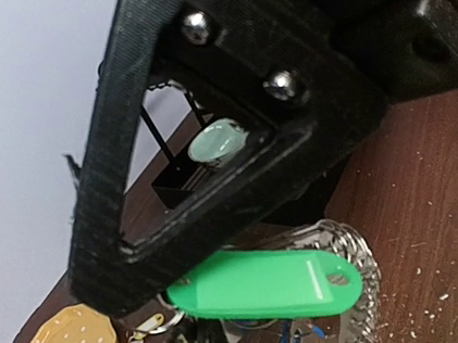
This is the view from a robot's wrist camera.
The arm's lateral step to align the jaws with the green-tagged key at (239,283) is 1 cm to the right.
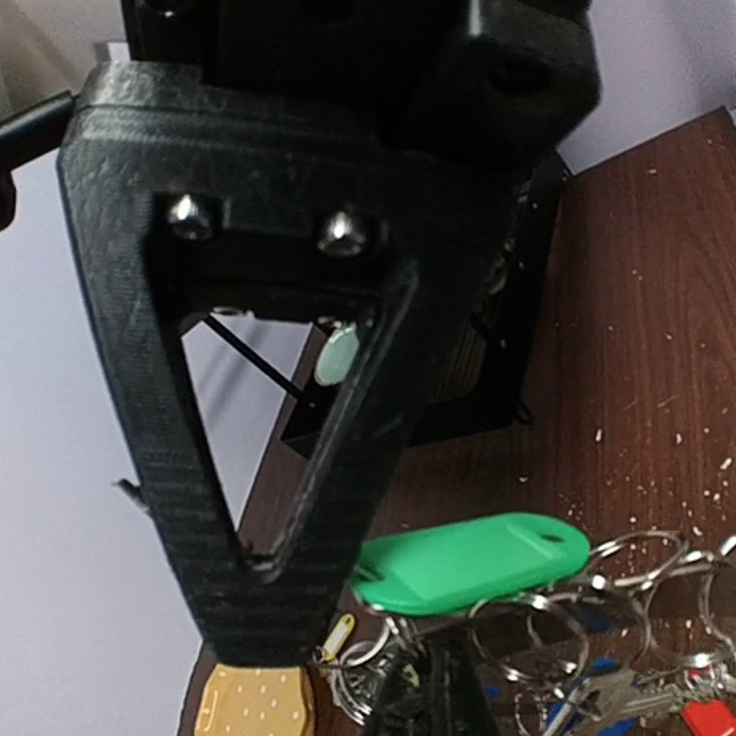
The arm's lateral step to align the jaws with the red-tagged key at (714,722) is 15 cm to the right.
